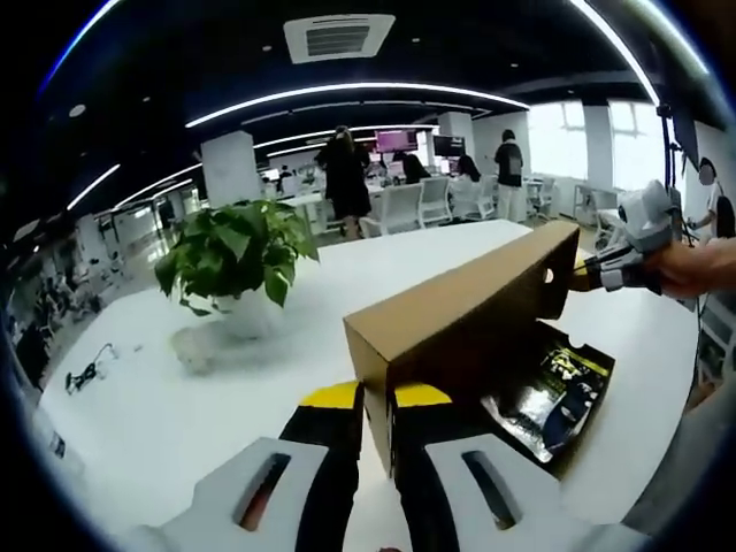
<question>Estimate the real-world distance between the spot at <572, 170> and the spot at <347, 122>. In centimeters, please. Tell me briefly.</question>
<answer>The spot at <347, 122> lies at a distance from the spot at <572, 170> of about 555.8 cm.</answer>
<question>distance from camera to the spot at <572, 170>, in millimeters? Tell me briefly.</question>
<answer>Seen from the camera, the spot at <572, 170> lies at a depth of 3532 mm.</answer>
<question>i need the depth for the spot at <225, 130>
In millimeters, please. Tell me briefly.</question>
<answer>The distance between the lens and the spot at <225, 130> is 3859 mm.</answer>
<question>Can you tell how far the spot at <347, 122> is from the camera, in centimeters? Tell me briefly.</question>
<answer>Looking through the camera, the spot at <347, 122> is about 548.3 cm away.</answer>
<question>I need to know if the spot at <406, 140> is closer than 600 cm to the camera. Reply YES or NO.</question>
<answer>YES</answer>
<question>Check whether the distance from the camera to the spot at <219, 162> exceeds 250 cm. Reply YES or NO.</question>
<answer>YES</answer>
